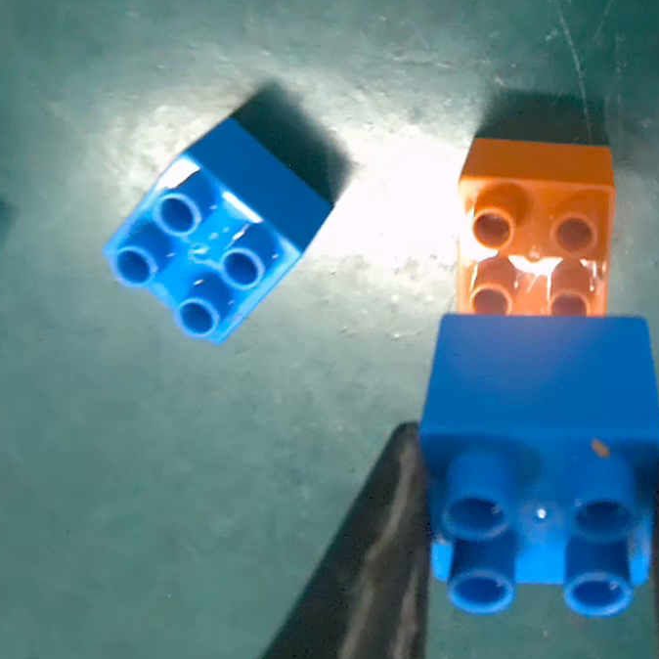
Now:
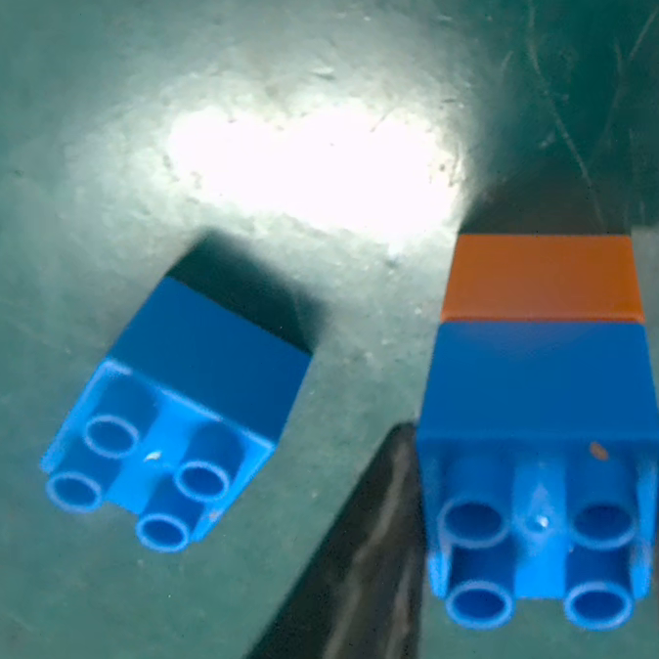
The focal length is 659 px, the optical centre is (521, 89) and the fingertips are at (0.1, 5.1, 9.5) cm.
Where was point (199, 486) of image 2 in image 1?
[237, 273]
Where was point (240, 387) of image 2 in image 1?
[278, 207]
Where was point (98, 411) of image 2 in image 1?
[169, 191]
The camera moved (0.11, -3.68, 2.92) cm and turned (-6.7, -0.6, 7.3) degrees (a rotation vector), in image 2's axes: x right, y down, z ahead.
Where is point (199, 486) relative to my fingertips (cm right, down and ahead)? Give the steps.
Match in image 1: (237, 273)
Lens distortion: small
With the camera's turn undone = (237, 273) rotated by (6.7, 0.6, -7.3) degrees = (273, 224)
Parallax in y = 224 - 486 = -262 px
Pixels from centre = 224 - 89 = 135 px
Depth = (focal length · move down - pixels from centre · move ahead) / parallax = (659 · (-3.68) - 135 · 2.92) / (-262) = (-2425.12 - 394.2) / (-262) = -2819.32 / (-262) = 10.8 cm
Right of the camera ≈ -5.3 cm
Down from the camera ≈ 6.1 cm
Offset = (right, down, depth) - fingertips = (-5.3, 6.1, 10.8) - (0.1, 5.1, 9.5) = (-5.4, 1.0, 1.3) cm
Between the fingers? no
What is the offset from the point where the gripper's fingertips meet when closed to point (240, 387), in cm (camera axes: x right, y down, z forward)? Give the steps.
Match in image 1: (278, 207)
Lens distortion: small
With the camera's turn undone = (278, 207) rotated by (6.7, 0.6, -7.3) degrees = (301, 157)
Parallax in y = 157 - 387 = -230 px
Pixels from centre = 157 - 89 = 68 px
Depth = (focal length · move down - pixels from centre · move ahead) / parallax = (659 · (-3.68) - 68 · 2.92) / (-230) = (-2425.12 - 198.56) / (-230) = -2623.68 / (-230) = 11.4 cm
Right of the camera ≈ -4.9 cm
Down from the camera ≈ 4.8 cm
Offset = (right, down, depth) - fingertips = (-4.9, 4.8, 11.4) - (0.1, 5.1, 9.5) = (-5.0, -0.3, 1.9) cm
Between the fingers? no
